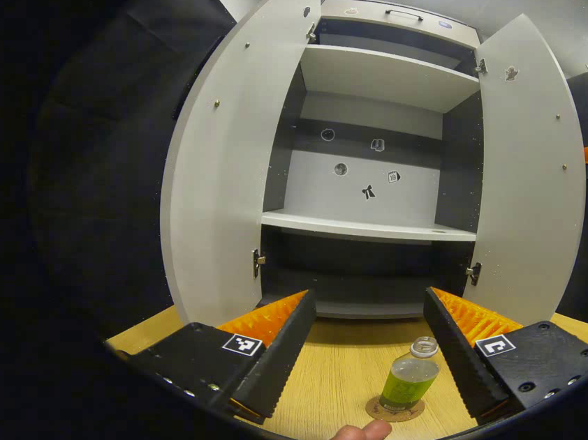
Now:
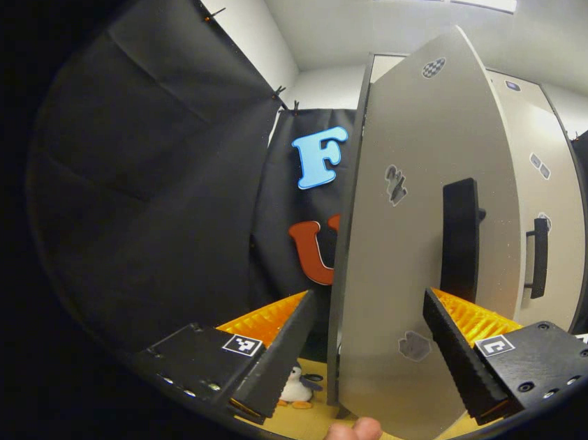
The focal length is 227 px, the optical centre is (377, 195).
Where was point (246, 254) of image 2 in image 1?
hidden
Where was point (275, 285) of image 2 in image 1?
hidden
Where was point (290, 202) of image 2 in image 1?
hidden
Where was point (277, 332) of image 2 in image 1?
on the gripper
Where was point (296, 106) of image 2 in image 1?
hidden
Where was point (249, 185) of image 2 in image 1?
hidden
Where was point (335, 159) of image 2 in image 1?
hidden
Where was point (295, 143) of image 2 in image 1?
hidden
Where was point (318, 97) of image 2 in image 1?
hidden
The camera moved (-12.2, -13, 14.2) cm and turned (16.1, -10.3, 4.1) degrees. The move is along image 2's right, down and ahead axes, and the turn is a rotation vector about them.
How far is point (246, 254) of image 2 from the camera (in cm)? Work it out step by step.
Match in image 1: hidden, so can't triangulate
Estimated depth ≈ 81.6 cm
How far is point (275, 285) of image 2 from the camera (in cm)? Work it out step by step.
Match in image 1: hidden, so can't triangulate
Estimated depth ≈ 85.0 cm
